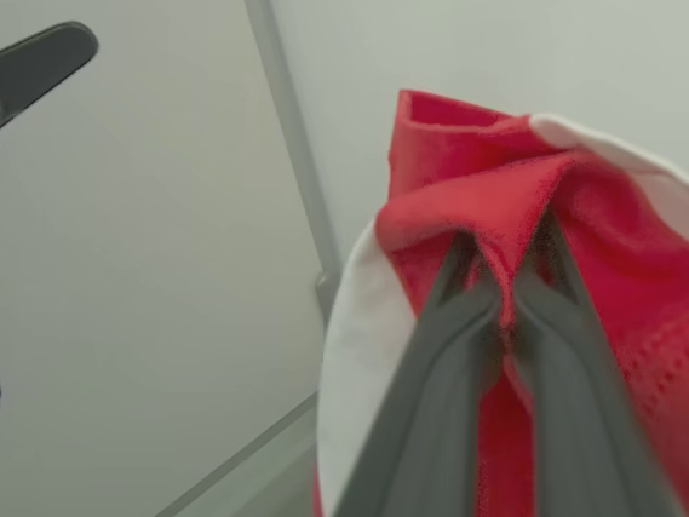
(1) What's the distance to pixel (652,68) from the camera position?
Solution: I'd say 42.9 centimeters.
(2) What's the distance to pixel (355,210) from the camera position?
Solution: I'd say 81.0 centimeters.
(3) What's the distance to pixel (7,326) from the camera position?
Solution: I'd say 64.6 centimeters.
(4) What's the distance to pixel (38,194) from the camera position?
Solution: I'd say 63.5 centimeters.
